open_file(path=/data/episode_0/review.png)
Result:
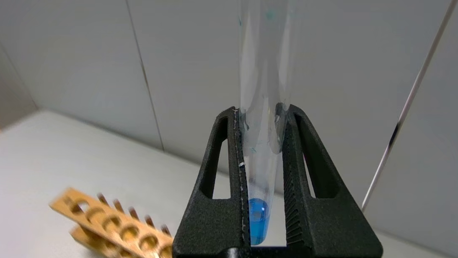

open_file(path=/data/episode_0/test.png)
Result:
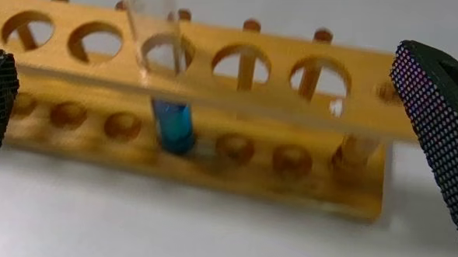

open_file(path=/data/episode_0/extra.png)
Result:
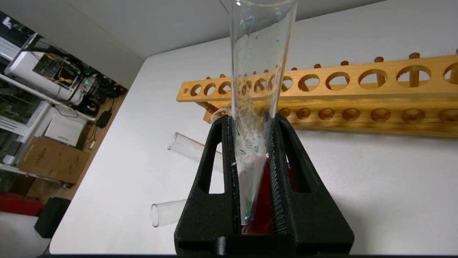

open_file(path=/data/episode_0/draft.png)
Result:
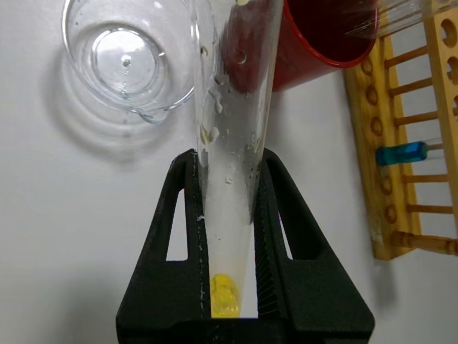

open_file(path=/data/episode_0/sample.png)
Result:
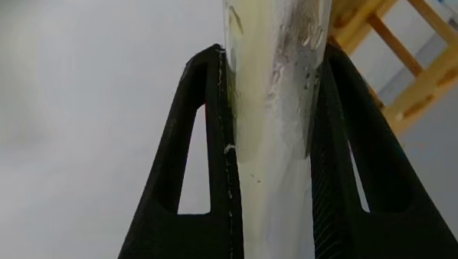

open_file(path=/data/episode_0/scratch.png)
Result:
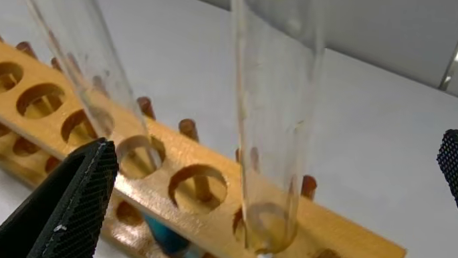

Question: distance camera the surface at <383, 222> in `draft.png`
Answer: 0.336 m

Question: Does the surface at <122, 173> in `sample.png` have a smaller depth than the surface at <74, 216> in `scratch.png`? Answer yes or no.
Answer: no

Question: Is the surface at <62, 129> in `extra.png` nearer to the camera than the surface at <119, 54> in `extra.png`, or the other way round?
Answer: the surface at <119, 54> in `extra.png`

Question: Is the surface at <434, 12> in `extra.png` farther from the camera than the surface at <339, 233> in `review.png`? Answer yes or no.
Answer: yes

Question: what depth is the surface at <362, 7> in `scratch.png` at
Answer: 0.310 m

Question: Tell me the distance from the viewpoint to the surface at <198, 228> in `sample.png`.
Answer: 0.091 m

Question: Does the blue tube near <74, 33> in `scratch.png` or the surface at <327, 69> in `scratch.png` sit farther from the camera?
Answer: the surface at <327, 69> in `scratch.png`

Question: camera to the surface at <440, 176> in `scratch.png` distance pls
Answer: 0.265 m

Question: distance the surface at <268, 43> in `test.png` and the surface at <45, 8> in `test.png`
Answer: 0.094 m

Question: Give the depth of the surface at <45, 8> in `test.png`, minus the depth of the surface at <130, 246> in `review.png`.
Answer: -0.119 m

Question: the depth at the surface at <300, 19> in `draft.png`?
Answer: 0.247 m

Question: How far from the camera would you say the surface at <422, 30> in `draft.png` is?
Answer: 0.412 m

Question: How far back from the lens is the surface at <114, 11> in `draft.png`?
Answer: 0.218 m

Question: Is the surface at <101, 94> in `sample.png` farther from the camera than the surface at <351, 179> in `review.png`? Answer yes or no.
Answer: no

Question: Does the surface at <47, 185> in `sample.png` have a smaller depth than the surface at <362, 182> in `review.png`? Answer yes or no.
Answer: yes

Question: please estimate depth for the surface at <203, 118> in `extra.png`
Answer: 0.431 m

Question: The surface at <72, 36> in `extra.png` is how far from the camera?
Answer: 0.762 m

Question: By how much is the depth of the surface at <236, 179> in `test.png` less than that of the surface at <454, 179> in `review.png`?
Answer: 0.059 m

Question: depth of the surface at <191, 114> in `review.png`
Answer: 0.477 m

